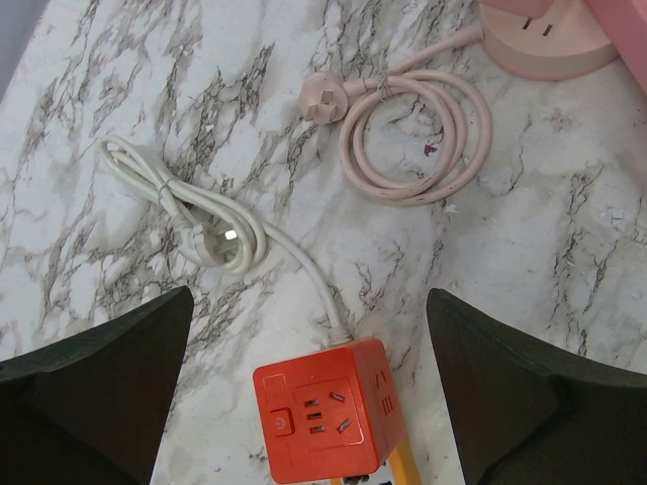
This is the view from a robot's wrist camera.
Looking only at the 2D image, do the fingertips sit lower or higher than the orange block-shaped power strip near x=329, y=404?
In the 2D image, the fingertips appear higher than the orange block-shaped power strip near x=329, y=404.

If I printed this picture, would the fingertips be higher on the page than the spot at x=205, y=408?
Yes.

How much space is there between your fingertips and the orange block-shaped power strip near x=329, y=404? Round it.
I'd put it at 7 cm.

